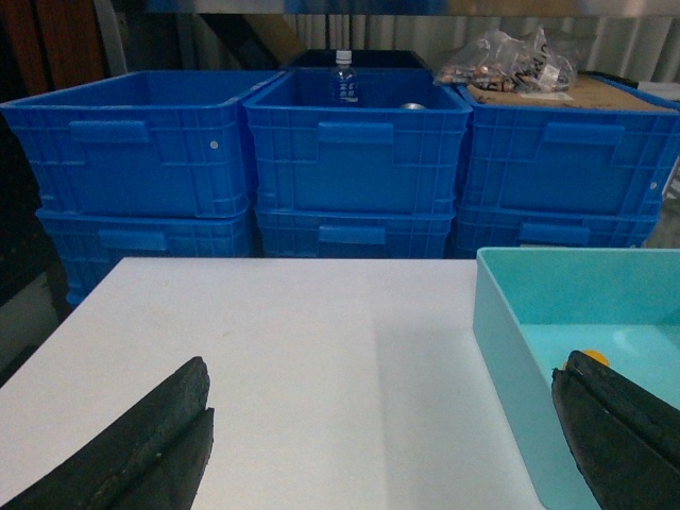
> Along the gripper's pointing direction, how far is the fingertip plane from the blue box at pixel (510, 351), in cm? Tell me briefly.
Around 19.9 cm to go.
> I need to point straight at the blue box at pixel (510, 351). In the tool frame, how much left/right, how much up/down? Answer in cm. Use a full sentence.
It's 12.8 cm right and 17.6 cm down in the gripper's frame.
